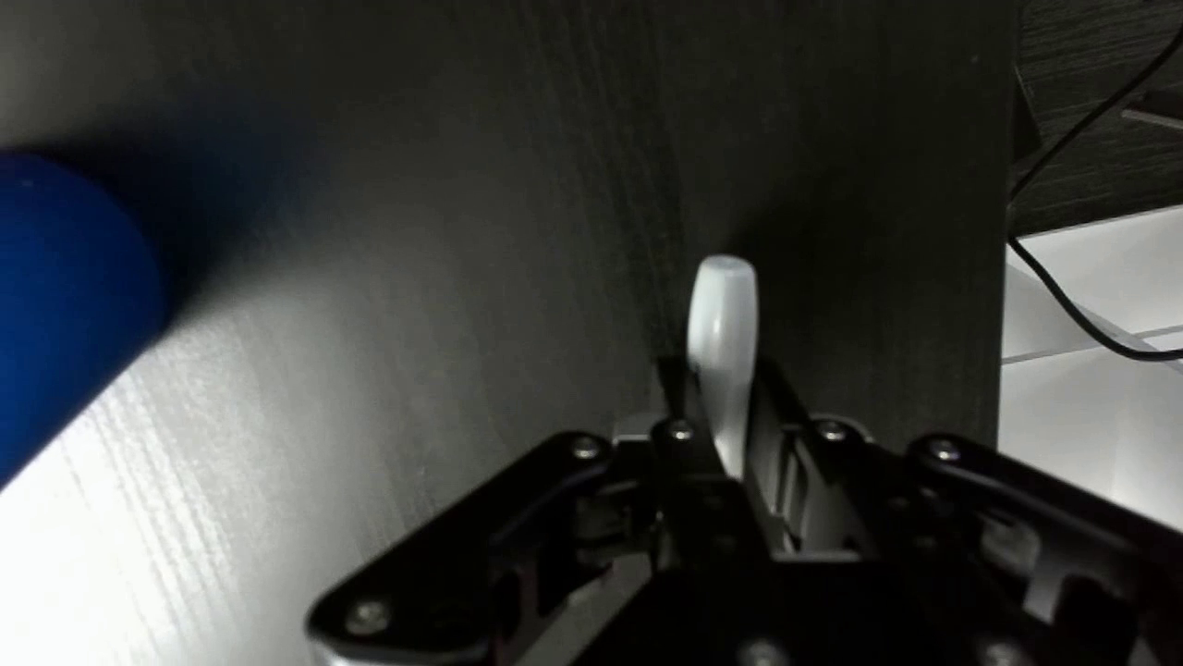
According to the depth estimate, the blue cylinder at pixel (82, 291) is 14 centimeters from the camera.
